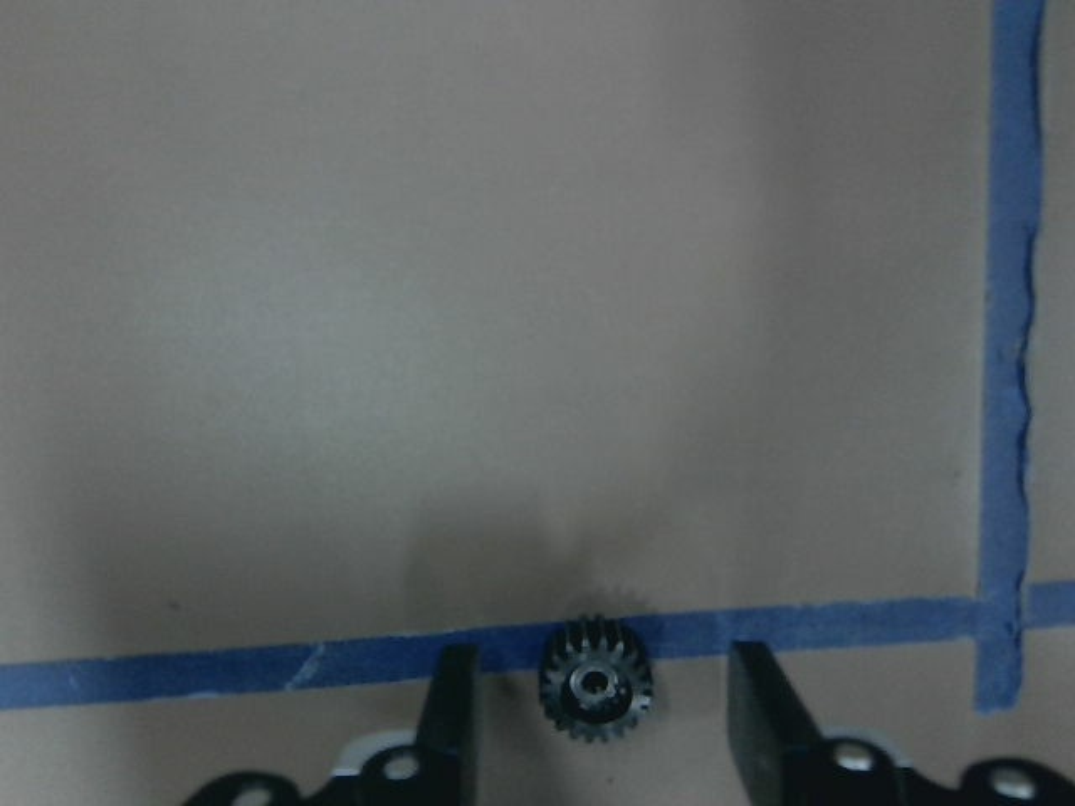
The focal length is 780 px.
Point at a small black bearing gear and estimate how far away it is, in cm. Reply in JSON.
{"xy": [595, 684], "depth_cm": 15.3}
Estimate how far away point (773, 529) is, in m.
0.15
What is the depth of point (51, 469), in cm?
14.9
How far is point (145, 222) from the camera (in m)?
0.14
